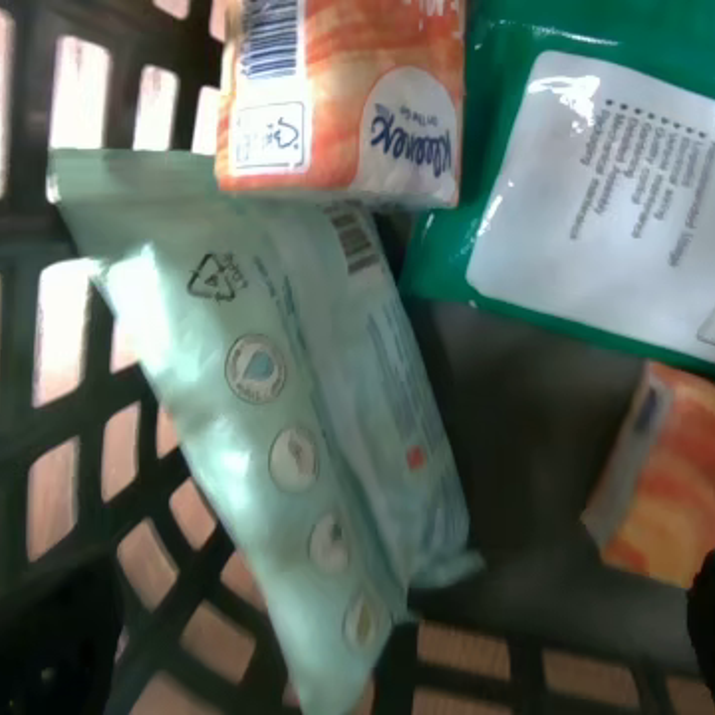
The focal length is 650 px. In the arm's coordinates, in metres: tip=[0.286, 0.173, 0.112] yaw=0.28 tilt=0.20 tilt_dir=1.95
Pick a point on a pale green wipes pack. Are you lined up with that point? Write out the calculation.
Pale green wipes pack: pixel (296, 457)
Going straight down, the gripper lands at: (401, 435)
Offset right in the picture: about -0.019 m
Offset up in the picture: about 0.006 m (as if seen from straight overhead; perspective puts the point's pixel below the landing spot)
Picture right, in the arm's axes = (cos(yaw), sin(yaw)) = (cos(0.28), sin(0.28)) = (0.961, 0.276)
Picture up, in the arm's axes = (-sin(yaw), cos(yaw)) = (-0.276, 0.961)
Move = offset right * picture right + offset up * picture up = -0.019 * (0.961, 0.276) + 0.006 * (-0.276, 0.961) = (-0.020, 0.001) m
Goal = tip + move = (0.286, 0.173) + (-0.020, 0.001) = (0.266, 0.174) m
Length of the move = sqrt((-0.020)^2 + 0.001^2) = 0.02002 m
Lined up (within 0.02 m)? 0.02002 >= 0.02, so no
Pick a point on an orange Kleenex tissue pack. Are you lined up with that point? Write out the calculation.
Orange Kleenex tissue pack: pixel (336, 100)
Going straight down, the gripper lands at: (401, 435)
Offset right in the picture: about -0.012 m
Offset up in the picture: about 0.072 m
Picture right, in the arm's axes = (cos(yaw), sin(yaw)) = (cos(0.28), sin(0.28)) = (0.961, 0.276)
Picture up, in the arm's axes = (-sin(yaw), cos(yaw)) = (-0.276, 0.961)
Move = offset right * picture right + offset up * picture up = -0.012 * (0.961, 0.276) + 0.072 * (-0.276, 0.961) = (-0.031, 0.066) m
Goal = tip + move = (0.286, 0.173) + (-0.031, 0.066) = (0.255, 0.239) m
Length of the move = sqrt((-0.031)^2 + 0.066^2) = 0.073 m
Lined up (within 0.02 m)? 0.073 >= 0.02, so no
